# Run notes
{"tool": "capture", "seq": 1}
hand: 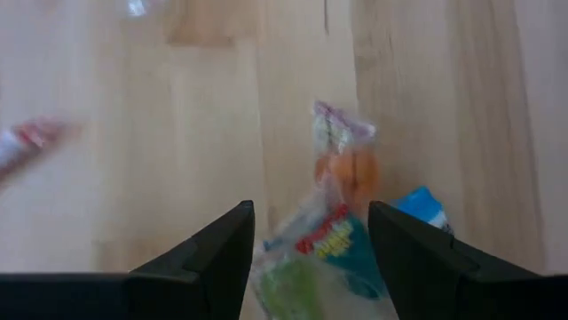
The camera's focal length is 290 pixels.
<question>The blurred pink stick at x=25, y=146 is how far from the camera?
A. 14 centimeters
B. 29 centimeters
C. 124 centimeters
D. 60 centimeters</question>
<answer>A</answer>
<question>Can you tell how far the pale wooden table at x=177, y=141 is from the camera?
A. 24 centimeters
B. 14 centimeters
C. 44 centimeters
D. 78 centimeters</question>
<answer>B</answer>
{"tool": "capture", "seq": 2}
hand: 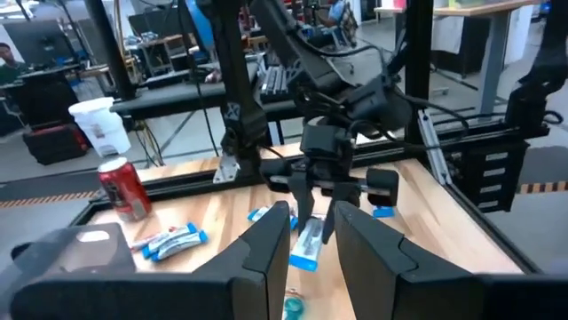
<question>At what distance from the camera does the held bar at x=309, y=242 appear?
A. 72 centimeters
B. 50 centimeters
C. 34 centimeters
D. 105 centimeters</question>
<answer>C</answer>
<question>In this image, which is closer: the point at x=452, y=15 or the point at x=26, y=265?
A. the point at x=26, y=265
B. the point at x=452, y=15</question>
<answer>A</answer>
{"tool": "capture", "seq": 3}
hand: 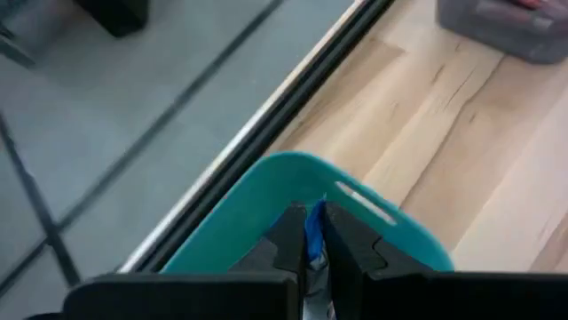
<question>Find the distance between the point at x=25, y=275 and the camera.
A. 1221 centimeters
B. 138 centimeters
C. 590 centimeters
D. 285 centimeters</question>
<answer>B</answer>
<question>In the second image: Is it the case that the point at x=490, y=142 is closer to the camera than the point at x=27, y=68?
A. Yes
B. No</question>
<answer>A</answer>
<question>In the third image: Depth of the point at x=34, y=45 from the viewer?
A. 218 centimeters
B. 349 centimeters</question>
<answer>A</answer>
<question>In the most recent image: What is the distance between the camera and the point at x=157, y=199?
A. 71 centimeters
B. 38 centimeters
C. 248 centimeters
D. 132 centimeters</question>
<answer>D</answer>
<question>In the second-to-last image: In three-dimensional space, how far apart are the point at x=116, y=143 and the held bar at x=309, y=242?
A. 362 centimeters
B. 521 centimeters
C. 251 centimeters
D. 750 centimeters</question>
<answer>A</answer>
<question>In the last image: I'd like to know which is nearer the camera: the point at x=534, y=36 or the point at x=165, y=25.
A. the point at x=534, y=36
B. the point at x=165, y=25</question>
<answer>A</answer>
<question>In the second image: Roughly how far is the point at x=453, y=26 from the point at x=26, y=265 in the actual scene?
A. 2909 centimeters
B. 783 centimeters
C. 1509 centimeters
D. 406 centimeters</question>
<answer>D</answer>
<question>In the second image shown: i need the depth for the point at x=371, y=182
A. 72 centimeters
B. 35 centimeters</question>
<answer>B</answer>
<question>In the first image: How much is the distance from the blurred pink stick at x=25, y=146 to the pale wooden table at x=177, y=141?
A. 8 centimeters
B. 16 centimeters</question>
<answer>A</answer>
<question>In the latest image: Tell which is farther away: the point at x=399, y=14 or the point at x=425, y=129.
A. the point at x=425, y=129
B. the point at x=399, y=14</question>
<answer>B</answer>
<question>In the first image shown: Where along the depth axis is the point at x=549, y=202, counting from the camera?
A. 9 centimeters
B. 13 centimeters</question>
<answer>B</answer>
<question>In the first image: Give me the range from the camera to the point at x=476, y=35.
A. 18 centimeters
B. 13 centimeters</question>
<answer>B</answer>
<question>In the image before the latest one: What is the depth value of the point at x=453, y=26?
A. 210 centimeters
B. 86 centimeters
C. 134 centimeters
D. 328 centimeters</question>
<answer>D</answer>
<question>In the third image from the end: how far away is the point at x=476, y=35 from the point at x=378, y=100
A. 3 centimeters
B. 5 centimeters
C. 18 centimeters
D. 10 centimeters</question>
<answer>B</answer>
